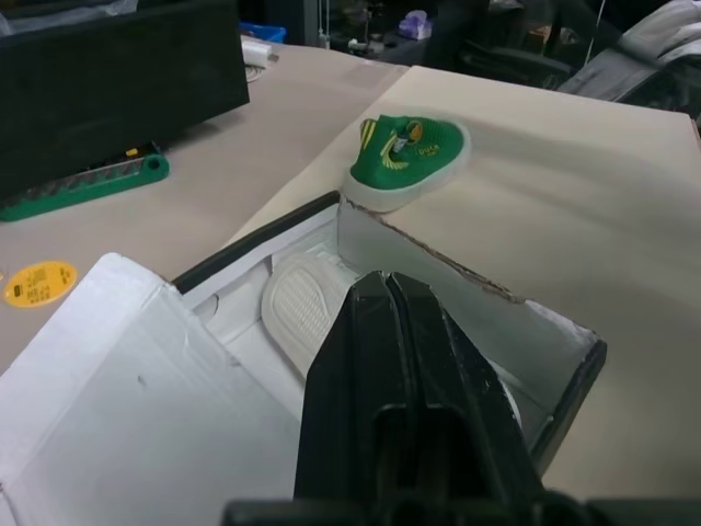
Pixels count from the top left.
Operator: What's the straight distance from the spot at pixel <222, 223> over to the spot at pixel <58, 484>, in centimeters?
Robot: 20.3 cm.
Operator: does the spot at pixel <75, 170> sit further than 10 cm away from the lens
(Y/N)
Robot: Y.
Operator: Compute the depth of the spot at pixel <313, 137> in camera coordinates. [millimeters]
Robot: 450 mm.
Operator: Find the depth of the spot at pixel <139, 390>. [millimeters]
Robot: 193 mm.
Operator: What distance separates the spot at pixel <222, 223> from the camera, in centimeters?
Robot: 34.5 cm.
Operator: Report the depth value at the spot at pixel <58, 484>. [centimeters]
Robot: 20.0 cm.
